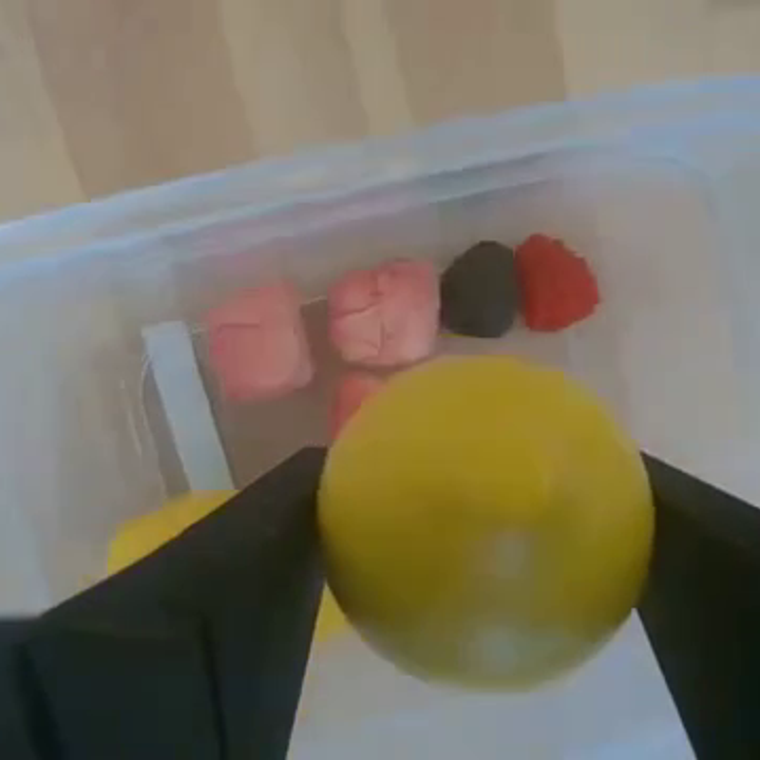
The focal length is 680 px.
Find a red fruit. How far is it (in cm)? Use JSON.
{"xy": [556, 283], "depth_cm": 19.6}
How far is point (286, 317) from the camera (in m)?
0.189
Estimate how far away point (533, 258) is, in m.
0.197
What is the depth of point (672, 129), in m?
0.209
